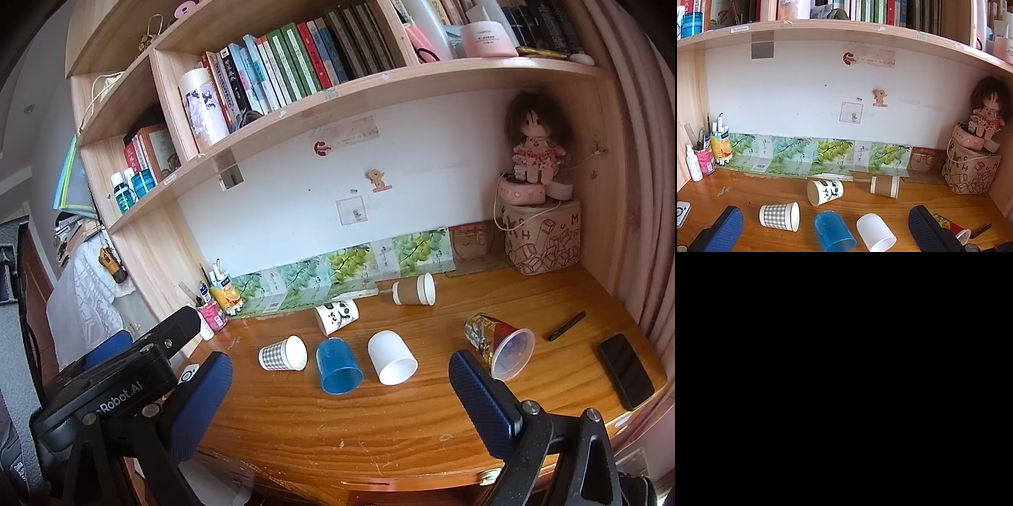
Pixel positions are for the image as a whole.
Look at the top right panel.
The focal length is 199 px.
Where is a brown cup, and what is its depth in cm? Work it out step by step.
Location: (884, 187)
Opposite edges: (884, 196), (885, 175)
Apparent size = sqrt((885 - 884)^2 + (196 - 175)^2) = 21 px
Actual size: about 6.2 cm
Distance from the camera = focal length * actual size / apparent size = 199 * 6.2 / 21 = 58.8 cm
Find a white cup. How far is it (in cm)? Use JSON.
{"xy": [875, 234], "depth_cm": 40.0}
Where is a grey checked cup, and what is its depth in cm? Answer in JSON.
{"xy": [780, 216], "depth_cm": 43.4}
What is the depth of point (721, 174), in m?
0.653
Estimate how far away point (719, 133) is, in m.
0.651
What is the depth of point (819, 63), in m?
0.597
